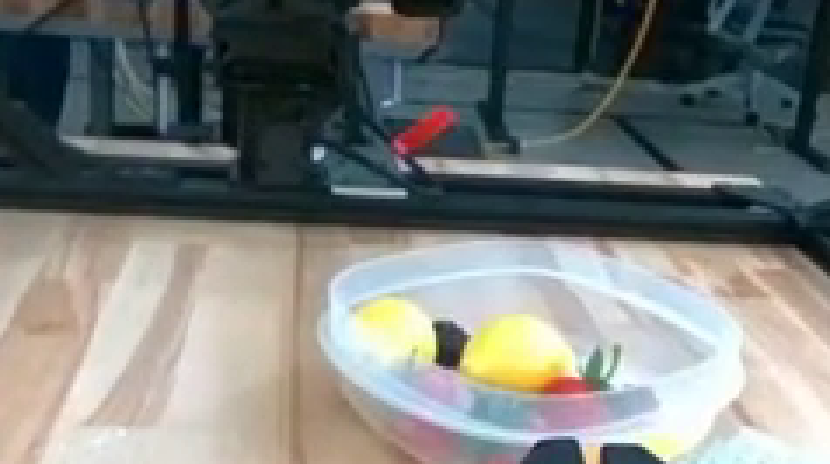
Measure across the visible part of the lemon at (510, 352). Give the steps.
Real size ≈ 4.8 cm
Opposite edges: (465, 352), (573, 352)
Apparent size = 573 - 465 = 108 px
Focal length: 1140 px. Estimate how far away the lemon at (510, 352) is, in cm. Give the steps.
Depth = focal length · real size / apparent size = 1140 · 4.8 / 108 = 50.7 cm
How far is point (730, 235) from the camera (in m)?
0.800
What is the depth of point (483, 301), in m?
0.575
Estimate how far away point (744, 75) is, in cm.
499.0
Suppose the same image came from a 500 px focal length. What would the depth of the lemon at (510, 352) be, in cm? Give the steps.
Depth = focal length · real size / apparent size = 500 · 4.8 / 108 = 22.2 cm
